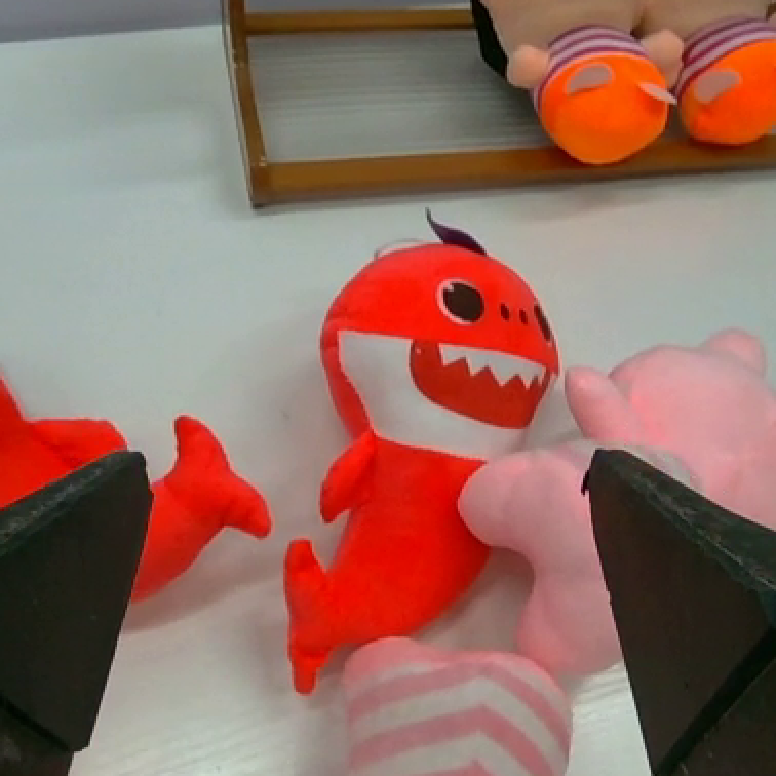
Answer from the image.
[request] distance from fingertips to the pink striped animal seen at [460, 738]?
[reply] 7.1 inches
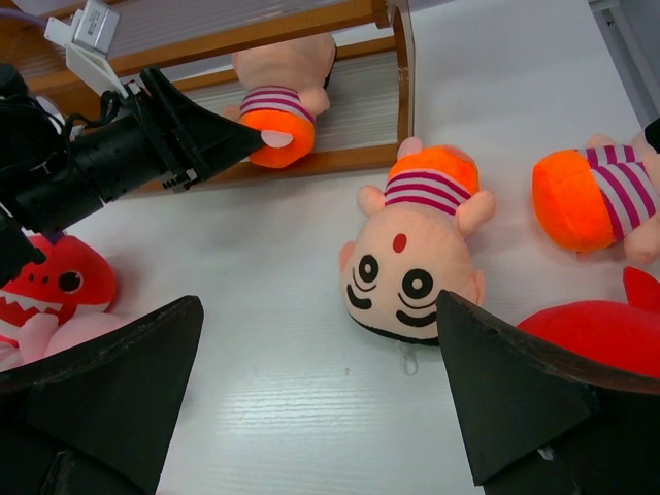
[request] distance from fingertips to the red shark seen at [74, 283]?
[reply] 15.0 inches
